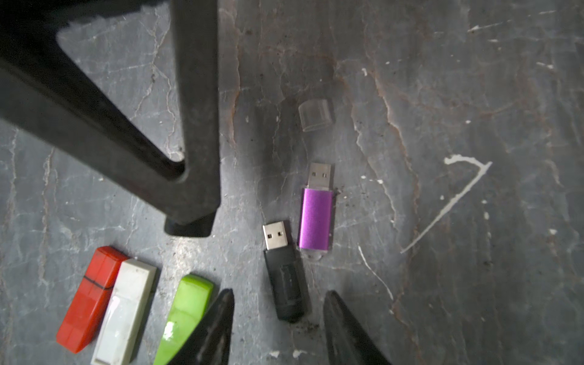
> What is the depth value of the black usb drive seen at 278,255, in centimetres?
It's 11.3 centimetres away.
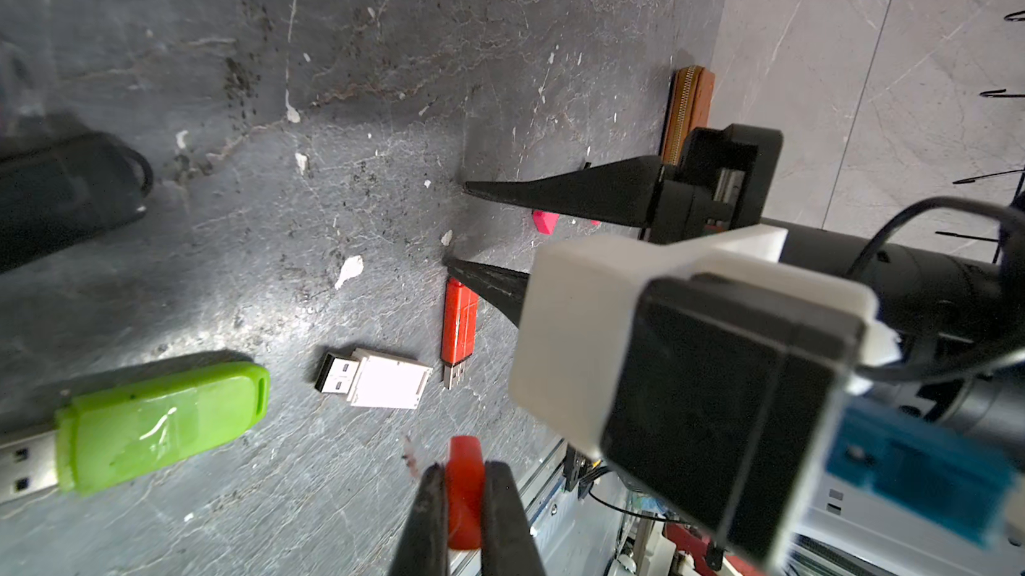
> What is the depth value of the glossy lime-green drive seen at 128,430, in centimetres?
It's 9.1 centimetres away.
